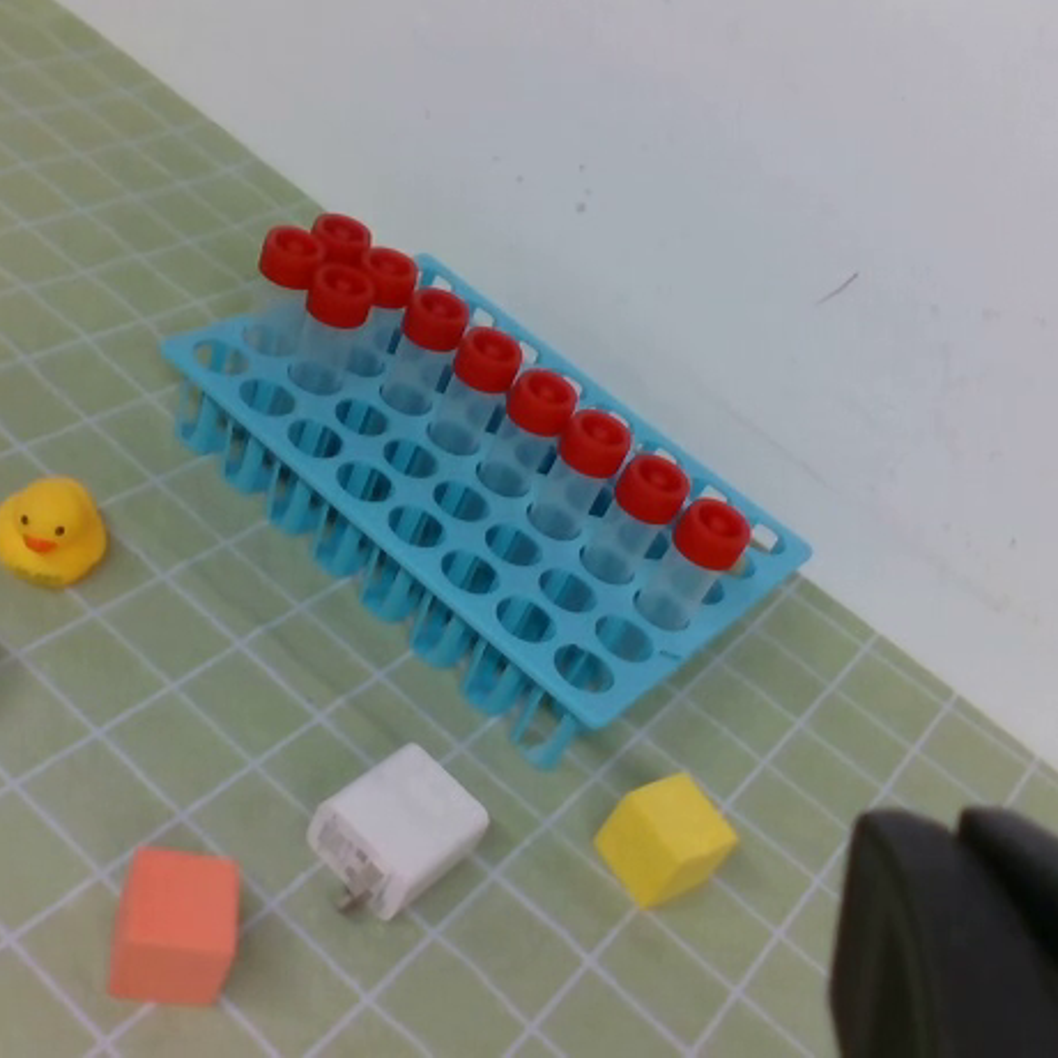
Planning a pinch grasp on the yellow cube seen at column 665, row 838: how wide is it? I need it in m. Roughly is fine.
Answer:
Just about 0.05 m.
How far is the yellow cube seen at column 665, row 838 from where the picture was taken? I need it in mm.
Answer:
Depth: 543 mm.
